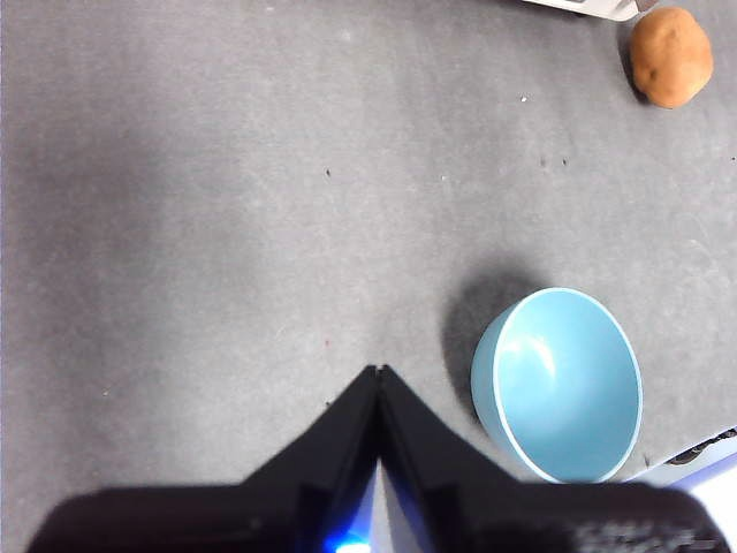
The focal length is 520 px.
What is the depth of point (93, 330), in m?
0.264
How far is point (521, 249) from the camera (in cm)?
39.7
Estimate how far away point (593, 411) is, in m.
0.357
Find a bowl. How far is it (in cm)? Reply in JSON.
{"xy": [559, 386], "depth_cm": 37.3}
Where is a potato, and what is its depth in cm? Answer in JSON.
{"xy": [670, 55], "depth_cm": 46.4}
